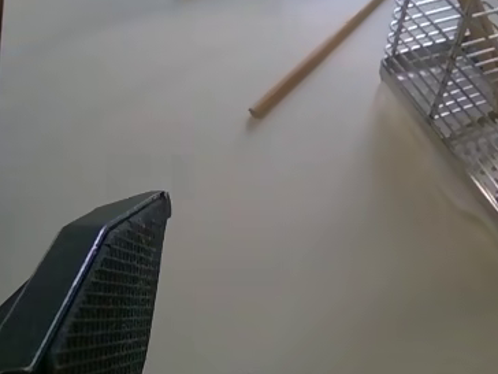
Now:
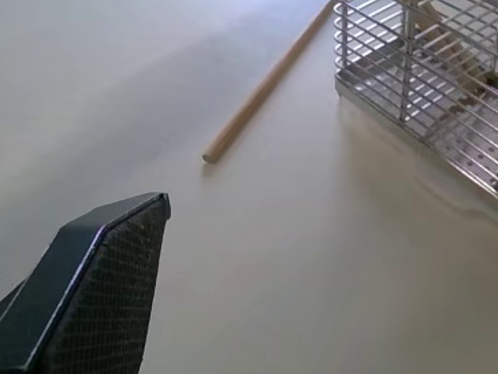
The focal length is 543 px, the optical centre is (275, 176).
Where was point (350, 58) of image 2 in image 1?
[400, 48]
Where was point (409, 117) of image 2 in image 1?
[438, 116]
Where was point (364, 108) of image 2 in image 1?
[400, 98]
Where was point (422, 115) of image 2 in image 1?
[450, 118]
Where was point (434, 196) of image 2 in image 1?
[441, 194]
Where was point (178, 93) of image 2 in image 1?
[233, 41]
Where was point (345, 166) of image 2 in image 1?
[368, 147]
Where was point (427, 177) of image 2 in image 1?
[440, 175]
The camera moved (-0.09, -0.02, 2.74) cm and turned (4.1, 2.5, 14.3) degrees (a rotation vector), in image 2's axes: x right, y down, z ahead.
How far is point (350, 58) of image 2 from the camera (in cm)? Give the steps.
In image 1: (400, 48)
Lens distortion: small
With the camera's turn undone = (400, 48) rotated by (-4.1, -2.5, -14.3) degrees = (344, 66)
Shift in y = 66 − 58 = 8 px, too small to triangulate
Estimated depth ≈ 38.6 cm
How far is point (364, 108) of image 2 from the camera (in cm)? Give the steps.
In image 1: (400, 98)
Lens distortion: small
With the camera's turn undone = (400, 98) rotated by (-4.1, -2.5, -14.3) degrees = (357, 112)
Shift in x = 357 − 364 = -7 px, too small to triangulate
Estimated depth ≈ 37.6 cm
